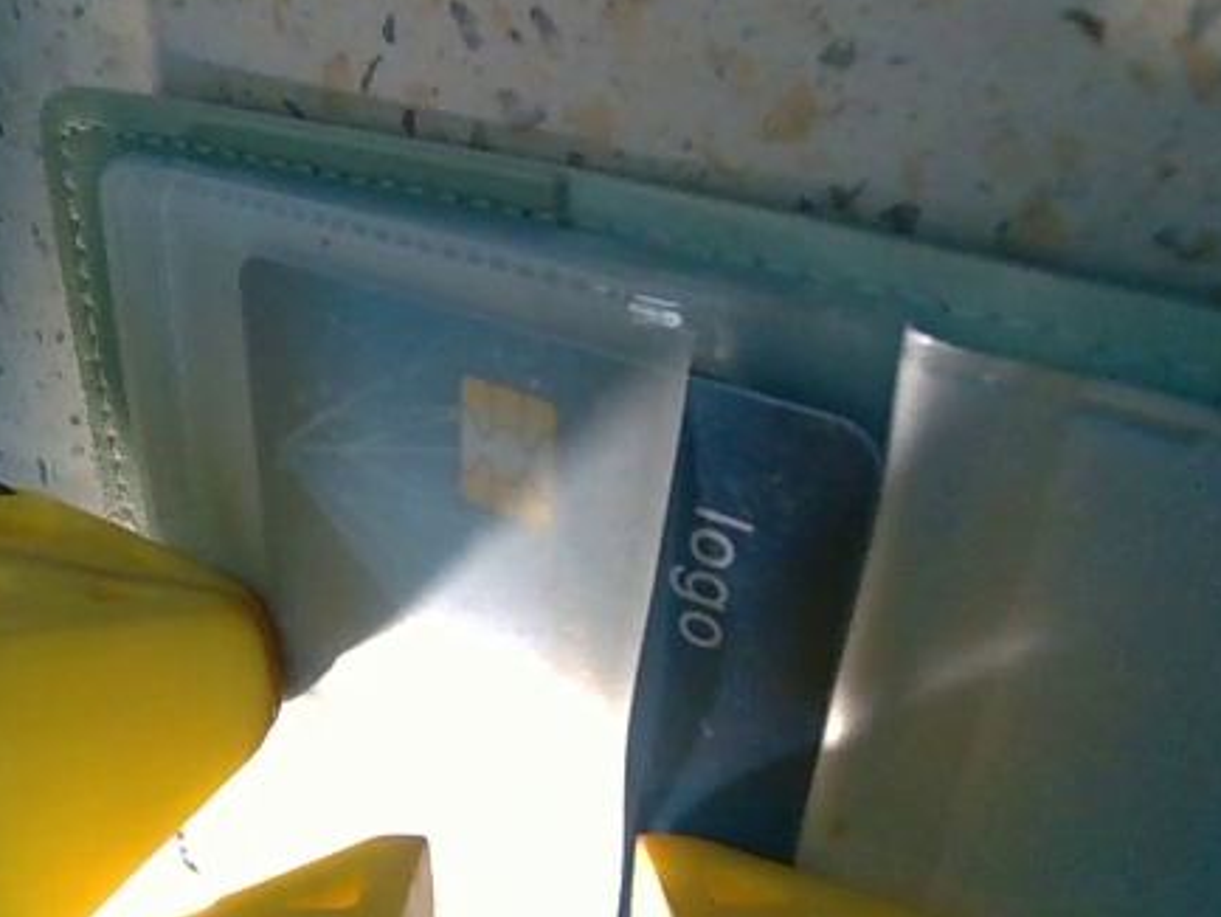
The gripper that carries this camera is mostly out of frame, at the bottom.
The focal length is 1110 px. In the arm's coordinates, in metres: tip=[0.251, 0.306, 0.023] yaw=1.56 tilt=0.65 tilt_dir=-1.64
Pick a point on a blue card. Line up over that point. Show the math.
Blue card: pixel (744, 597)
Where the gripper would land: (577, 845)
Gap right in the image: about 0.014 m
Gap up in the image: about 0.030 m
Image right, in the arm's axes = (cos(yaw), sin(yaw)) = (cos(1.56), sin(1.56)) = (0.011, 1.000)
Image up, in the arm's axes = (-sin(yaw), cos(yaw)) = (-1.000, 0.011)
Move = gap right * image right + gap up * image up = 0.014 * (0.011, 1.000) + 0.030 * (-1.000, 0.011) = (-0.030, 0.014) m
New position = tip + move = (0.251, 0.306) + (-0.030, 0.014) = (0.221, 0.320) m
Distance to move = sqrt((-0.030)^2 + 0.014^2) = 0.033 m
Lined up already (within 0.02 m)? 0.033 >= 0.02, so no
